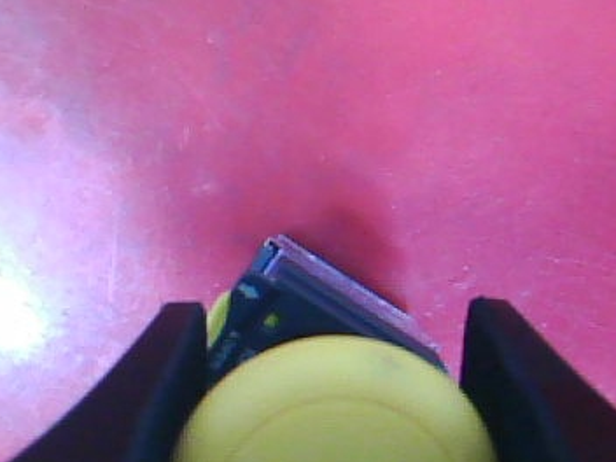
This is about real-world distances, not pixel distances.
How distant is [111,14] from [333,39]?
0.04 meters

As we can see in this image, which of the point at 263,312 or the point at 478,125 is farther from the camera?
the point at 478,125

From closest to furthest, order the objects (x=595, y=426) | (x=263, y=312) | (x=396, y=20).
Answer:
(x=595, y=426), (x=263, y=312), (x=396, y=20)

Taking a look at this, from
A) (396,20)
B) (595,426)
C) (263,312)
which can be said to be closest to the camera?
(595,426)

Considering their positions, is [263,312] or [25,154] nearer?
[263,312]

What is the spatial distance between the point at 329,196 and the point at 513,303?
0.147ft

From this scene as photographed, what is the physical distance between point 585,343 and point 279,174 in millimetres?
74

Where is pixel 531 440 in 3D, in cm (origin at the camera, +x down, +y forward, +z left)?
(2.1, 9.0, -2.3)

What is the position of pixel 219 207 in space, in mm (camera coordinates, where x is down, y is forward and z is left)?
(-5, 179, 18)

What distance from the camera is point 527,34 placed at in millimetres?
173

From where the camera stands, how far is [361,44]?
173 millimetres

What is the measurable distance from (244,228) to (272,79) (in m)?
0.03

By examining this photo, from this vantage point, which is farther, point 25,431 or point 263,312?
point 25,431

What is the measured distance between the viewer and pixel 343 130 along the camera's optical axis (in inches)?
6.94

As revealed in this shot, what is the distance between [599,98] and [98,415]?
0.415ft

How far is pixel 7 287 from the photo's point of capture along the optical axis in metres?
0.18

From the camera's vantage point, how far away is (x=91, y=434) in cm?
8.7

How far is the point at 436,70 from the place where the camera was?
0.17 metres

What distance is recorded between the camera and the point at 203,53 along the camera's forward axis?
17.3 cm

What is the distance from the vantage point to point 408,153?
0.18 metres

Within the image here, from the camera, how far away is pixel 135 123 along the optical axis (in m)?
0.18

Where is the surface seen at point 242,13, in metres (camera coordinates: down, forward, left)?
(-0.044, 0.172, 0.013)

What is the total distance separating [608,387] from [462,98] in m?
0.07
